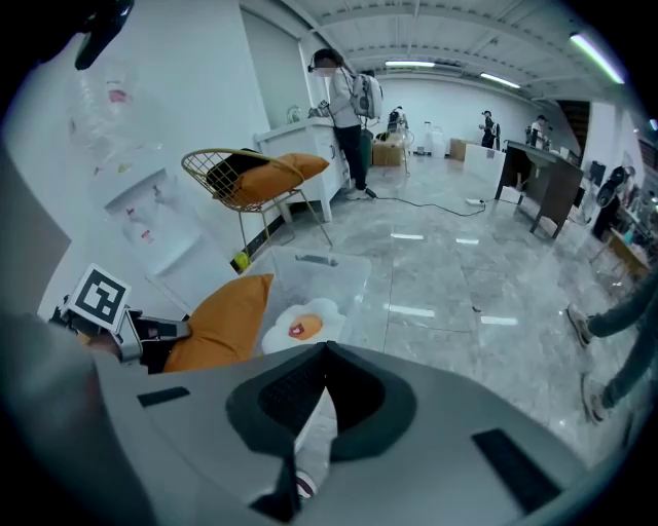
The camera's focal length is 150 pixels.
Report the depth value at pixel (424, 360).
~45.5 cm
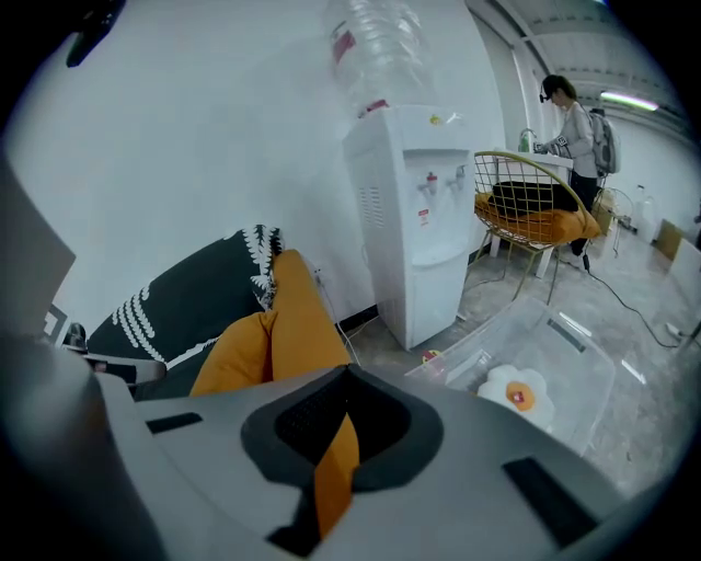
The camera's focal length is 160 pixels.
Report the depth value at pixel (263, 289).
~35.0 cm
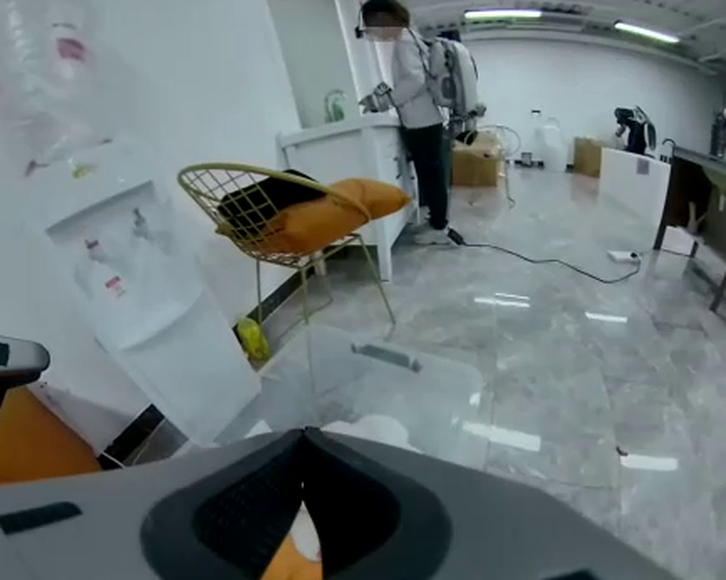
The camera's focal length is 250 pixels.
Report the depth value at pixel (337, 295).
~128.7 cm
